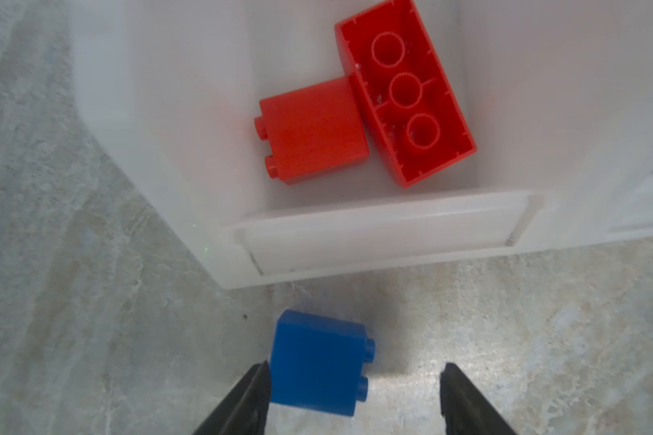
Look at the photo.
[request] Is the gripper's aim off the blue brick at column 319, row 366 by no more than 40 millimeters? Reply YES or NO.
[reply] YES
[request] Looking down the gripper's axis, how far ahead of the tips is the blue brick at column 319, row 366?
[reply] The blue brick at column 319, row 366: 1.1 centimeters.
